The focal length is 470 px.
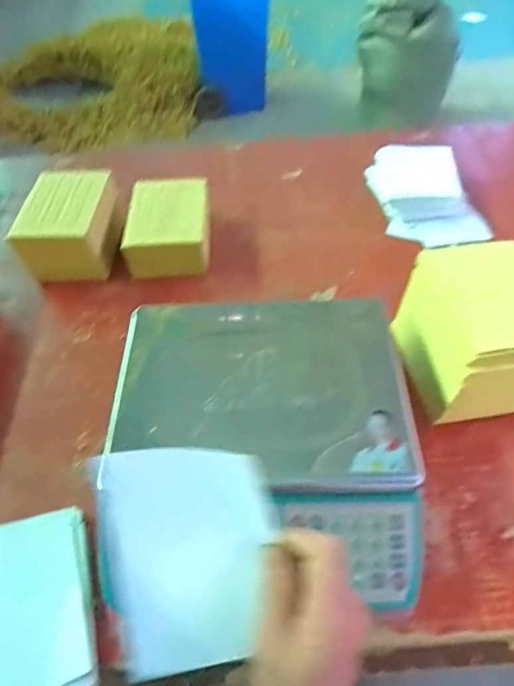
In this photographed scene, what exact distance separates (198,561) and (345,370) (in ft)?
0.83

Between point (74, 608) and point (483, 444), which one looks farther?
point (483, 444)

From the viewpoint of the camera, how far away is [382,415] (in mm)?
450

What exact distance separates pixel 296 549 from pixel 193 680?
0.71m

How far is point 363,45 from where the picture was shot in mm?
2316

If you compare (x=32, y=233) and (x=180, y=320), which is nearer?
(x=180, y=320)

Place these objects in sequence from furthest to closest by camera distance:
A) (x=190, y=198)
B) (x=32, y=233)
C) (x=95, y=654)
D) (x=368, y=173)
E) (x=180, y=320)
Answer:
(x=368, y=173) → (x=190, y=198) → (x=32, y=233) → (x=180, y=320) → (x=95, y=654)

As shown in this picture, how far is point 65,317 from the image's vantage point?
2.242 feet

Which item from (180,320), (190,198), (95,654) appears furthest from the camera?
(190,198)

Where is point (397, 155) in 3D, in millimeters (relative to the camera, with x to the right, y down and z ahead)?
(244, -325, 826)

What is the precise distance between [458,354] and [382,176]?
428mm

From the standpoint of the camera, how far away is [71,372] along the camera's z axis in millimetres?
603

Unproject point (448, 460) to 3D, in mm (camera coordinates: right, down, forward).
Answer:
(218, 133, 522)

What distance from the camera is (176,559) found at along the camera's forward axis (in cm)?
31.1

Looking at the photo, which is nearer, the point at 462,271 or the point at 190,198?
the point at 462,271

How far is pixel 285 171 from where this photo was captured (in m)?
0.89

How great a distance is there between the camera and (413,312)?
1.871 ft

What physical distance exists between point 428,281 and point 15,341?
0.56m

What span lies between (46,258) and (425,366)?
0.55m

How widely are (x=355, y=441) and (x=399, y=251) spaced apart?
429 millimetres

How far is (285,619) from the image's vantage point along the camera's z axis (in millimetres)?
275

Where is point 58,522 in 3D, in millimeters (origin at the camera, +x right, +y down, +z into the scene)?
(-213, 193, 489)

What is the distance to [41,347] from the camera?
652mm
